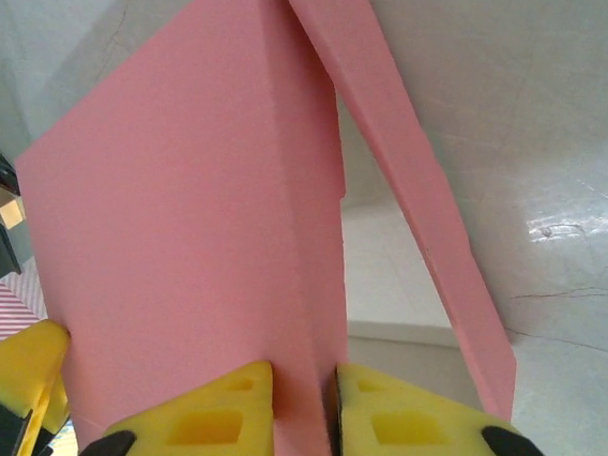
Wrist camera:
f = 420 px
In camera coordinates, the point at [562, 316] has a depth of 12 centimeters.
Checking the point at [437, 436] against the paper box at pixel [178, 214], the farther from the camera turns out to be the paper box at pixel [178, 214].
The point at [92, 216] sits 15 centimeters from the camera.
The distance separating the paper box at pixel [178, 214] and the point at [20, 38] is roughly 15 centimeters.
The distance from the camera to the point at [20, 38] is 19 centimeters.
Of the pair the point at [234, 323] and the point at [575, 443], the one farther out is the point at [575, 443].
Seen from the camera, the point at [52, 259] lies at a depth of 19 centimeters.
